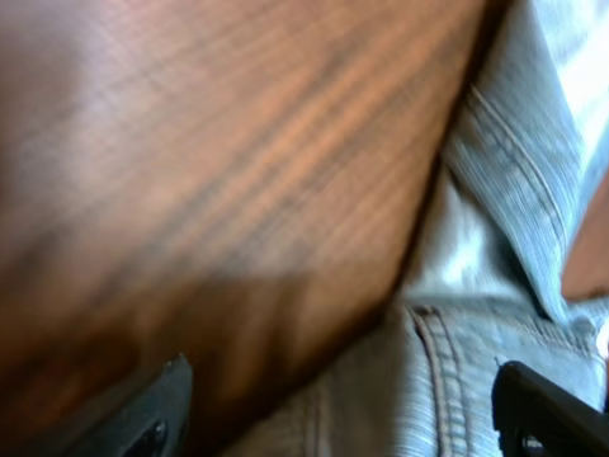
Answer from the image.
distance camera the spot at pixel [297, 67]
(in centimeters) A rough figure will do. Around 13 centimeters
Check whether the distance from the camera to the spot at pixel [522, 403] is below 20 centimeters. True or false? True
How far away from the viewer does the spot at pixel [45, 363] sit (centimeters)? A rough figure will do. Around 11 centimeters
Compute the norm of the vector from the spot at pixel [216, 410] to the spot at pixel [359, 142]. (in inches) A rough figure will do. Around 4 inches
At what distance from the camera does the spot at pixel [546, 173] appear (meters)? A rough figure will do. Around 0.15 meters
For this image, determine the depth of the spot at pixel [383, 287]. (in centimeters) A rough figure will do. Around 18 centimeters
